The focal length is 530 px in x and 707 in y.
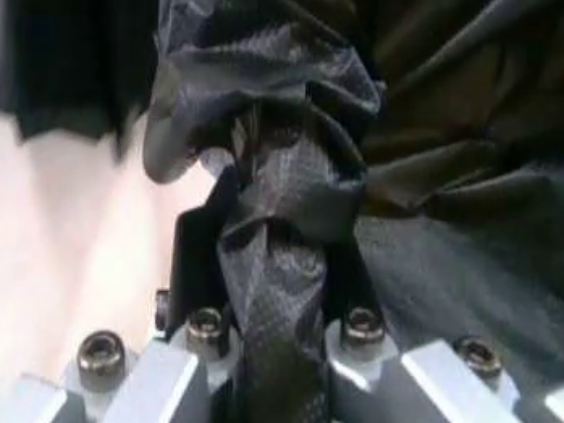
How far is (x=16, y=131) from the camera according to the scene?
301 mm

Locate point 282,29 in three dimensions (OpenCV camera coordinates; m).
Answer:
(0.000, -0.029, 0.113)

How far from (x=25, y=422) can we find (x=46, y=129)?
0.272 meters

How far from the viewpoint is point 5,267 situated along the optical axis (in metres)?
0.337

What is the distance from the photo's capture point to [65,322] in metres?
0.359

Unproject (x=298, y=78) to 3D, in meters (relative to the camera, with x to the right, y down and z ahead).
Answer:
(0.003, -0.021, 0.111)

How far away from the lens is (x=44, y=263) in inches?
13.62

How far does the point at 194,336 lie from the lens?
0.311 feet

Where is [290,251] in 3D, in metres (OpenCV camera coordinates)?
(0.001, 0.006, 0.105)

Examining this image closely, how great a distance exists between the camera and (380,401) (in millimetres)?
89

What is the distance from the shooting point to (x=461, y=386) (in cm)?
7.9

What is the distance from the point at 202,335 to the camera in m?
0.095

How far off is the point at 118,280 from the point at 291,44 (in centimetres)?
28.8

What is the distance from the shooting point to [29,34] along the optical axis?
279 millimetres

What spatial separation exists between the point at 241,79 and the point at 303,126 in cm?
1.5

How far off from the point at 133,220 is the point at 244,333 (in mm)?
284

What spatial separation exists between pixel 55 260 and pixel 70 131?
2.87 inches
